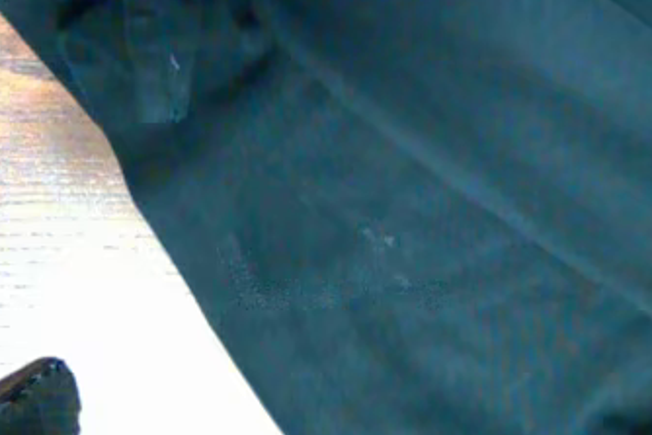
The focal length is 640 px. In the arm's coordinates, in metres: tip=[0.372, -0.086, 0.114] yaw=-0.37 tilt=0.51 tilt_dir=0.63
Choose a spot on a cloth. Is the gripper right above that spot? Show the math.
Cloth: pixel (533, 139)
Going straight down, the gripper lands at: (249, 251)
Error right in the image ≈ 0.103 m
Error up in the image ≈ 0.038 m
Image right, in the arm's axes = (cos(yaw), sin(yaw)) = (cos(-0.37), sin(-0.37)) = (0.932, -0.362)
Image up, in the arm's axes = (-sin(yaw), cos(yaw)) = (0.362, 0.932)
Move = error right × image right + error up × image up = 0.103 × (0.932, -0.362) + 0.038 × (0.362, 0.932) = (0.110, -0.002) m
Target = tip + move = (0.372, -0.086) + (0.110, -0.002) = (0.482, -0.088) m
Length of the move = √(0.110² + (-0.002)²) = 0.110 m
Lined up (within 0.02 m)? 0.110 ≥ 0.02, so no
